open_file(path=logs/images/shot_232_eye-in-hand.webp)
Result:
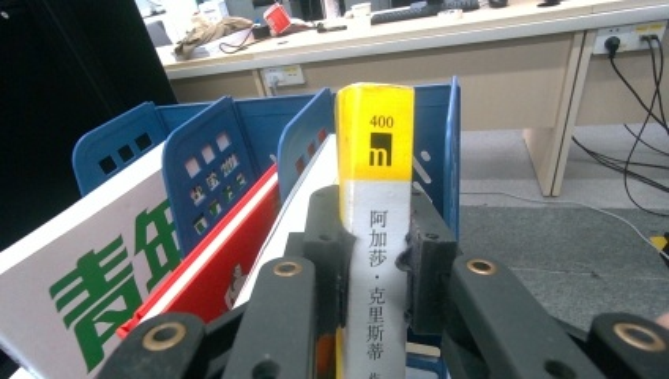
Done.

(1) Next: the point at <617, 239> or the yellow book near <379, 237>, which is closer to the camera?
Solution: yellow book near <379, 237>
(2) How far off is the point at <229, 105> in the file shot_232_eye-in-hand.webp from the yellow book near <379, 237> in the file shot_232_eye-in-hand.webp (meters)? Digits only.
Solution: 0.211
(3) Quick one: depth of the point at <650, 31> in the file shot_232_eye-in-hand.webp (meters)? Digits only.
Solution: 1.036
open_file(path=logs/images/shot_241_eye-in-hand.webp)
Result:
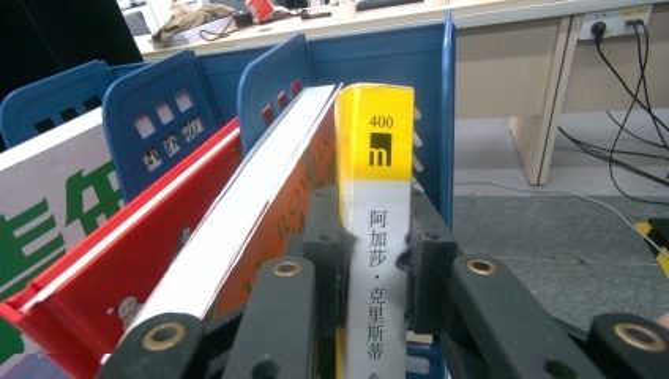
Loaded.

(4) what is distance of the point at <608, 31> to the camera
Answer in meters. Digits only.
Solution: 1.069
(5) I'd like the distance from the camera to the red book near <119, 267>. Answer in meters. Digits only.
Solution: 0.106
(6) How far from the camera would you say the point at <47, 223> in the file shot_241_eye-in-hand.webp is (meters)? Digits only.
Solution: 0.151
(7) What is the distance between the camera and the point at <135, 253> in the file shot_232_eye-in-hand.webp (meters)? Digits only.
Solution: 0.192
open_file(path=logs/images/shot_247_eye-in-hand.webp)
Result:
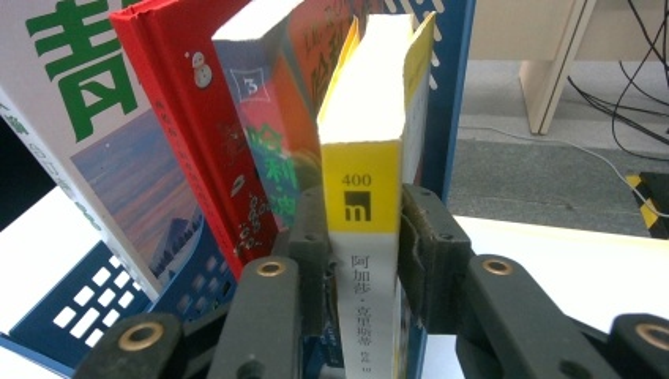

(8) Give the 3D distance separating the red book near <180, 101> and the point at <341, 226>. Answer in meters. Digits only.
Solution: 0.088
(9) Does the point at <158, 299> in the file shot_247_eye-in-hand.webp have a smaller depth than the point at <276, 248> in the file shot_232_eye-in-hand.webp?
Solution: no
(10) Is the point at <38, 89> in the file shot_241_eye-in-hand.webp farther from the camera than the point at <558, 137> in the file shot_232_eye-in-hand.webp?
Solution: no
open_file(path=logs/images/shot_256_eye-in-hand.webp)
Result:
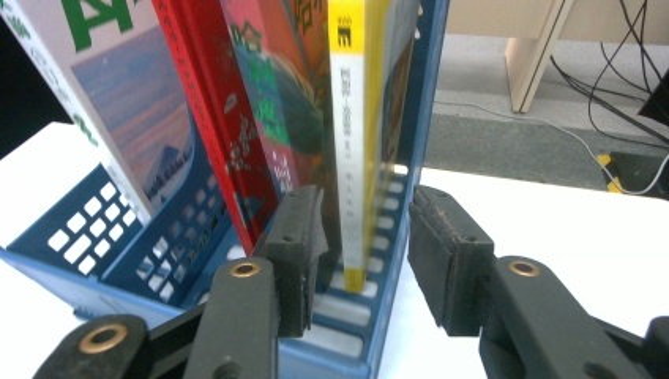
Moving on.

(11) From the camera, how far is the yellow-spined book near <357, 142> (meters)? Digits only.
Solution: 0.163
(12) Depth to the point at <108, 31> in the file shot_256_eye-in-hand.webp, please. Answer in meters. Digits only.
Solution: 0.183
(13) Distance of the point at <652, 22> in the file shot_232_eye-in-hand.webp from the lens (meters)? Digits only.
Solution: 1.026
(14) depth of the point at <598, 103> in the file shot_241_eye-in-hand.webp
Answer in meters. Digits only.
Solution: 1.219
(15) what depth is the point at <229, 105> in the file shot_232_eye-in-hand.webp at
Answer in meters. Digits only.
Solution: 0.260
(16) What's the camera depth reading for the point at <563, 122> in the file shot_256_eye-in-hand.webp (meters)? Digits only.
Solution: 1.448
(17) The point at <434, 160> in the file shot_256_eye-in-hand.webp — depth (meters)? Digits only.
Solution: 1.333
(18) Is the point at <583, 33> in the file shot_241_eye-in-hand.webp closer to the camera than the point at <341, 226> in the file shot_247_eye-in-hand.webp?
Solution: no
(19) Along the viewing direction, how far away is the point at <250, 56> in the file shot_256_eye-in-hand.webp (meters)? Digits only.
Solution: 0.137
